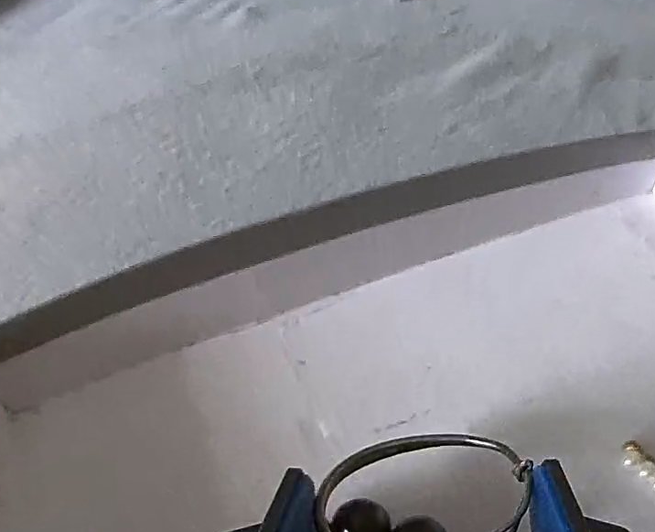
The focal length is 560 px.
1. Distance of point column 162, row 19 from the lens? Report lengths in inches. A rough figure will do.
Approximately 18 in
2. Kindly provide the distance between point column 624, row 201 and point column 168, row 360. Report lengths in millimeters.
Approximately 194 mm
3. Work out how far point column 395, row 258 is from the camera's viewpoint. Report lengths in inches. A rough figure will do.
Approximately 8 in
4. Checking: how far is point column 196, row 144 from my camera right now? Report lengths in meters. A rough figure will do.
Approximately 0.29 m
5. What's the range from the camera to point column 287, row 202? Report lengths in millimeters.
Approximately 246 mm
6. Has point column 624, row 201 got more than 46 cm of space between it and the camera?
No
